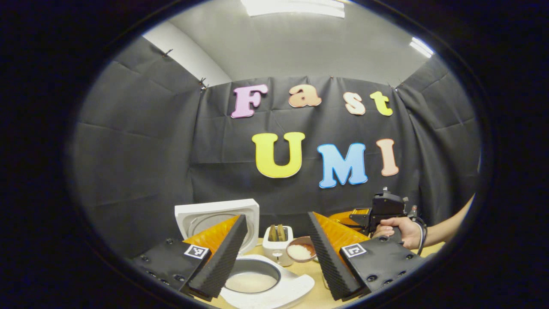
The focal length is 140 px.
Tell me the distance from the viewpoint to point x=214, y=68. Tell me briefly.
The distance between the lens and point x=214, y=68 is 174.8 centimetres.

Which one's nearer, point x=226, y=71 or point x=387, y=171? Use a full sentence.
In the depth comparison of point x=226, y=71 and point x=387, y=171, the closer one is point x=387, y=171.

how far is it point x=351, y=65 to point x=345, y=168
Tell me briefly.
Straight-line distance, point x=351, y=65 to point x=345, y=168: 229.5 centimetres.

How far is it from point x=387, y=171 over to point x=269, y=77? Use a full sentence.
In the real scene, point x=387, y=171 and point x=269, y=77 are separated by 132.9 centimetres, point to point.

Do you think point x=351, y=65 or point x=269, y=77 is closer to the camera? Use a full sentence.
When point x=351, y=65 and point x=269, y=77 are compared by distance to the camera, the closer is point x=269, y=77.

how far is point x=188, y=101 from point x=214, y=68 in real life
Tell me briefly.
From point x=214, y=68 to point x=188, y=101 it is 151.3 centimetres.

